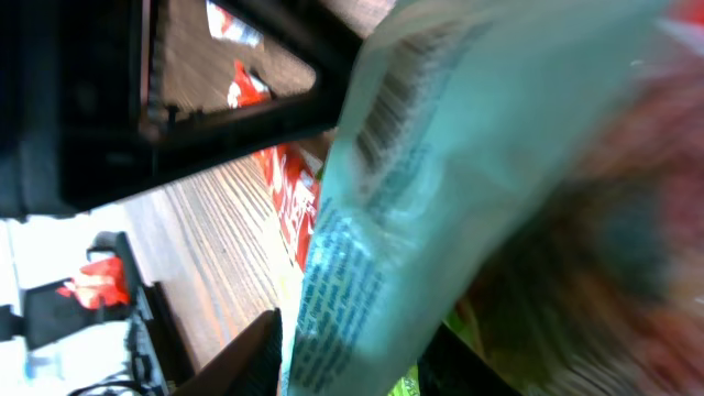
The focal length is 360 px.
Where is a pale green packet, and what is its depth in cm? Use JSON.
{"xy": [490, 80], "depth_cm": 6.4}
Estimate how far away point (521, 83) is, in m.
0.063
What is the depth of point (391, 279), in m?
0.070
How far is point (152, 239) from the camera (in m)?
0.412
